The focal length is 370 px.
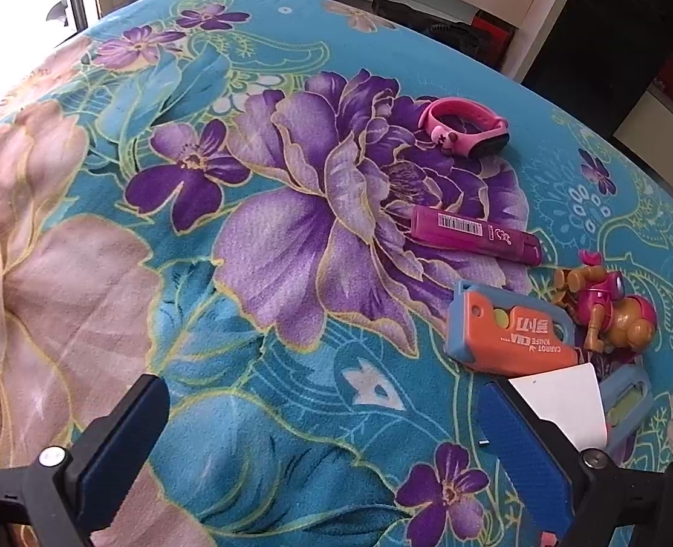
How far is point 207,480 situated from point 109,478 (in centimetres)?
5.9

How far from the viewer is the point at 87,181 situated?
0.165 meters

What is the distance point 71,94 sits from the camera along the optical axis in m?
0.189

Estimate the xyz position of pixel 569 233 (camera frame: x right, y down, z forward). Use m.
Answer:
(0.160, -0.027, 0.218)

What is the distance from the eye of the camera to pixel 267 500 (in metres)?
0.121

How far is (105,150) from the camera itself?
0.576ft

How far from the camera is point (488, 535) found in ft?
0.413

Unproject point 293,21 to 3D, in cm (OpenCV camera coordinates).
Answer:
(-3.7, -23.0, 28.1)

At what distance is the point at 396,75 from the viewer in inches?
10.34

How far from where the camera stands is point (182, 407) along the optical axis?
131mm

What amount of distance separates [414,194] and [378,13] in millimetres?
1115

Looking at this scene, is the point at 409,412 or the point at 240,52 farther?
the point at 240,52

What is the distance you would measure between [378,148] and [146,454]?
0.200 metres

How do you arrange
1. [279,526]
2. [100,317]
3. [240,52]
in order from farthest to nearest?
1. [240,52]
2. [100,317]
3. [279,526]

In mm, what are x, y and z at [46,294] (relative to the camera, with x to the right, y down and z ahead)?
(-136, 10, 135)

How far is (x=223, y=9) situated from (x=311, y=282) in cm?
29.6

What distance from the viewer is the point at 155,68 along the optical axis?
0.718 feet

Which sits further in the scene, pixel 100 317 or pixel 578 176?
pixel 578 176

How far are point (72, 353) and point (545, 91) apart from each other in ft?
4.344

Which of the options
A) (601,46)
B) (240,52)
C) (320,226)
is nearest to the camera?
(320,226)

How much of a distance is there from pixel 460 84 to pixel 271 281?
0.238 metres

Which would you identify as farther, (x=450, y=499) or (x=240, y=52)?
(x=240, y=52)

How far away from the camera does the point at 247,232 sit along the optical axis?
0.174 meters
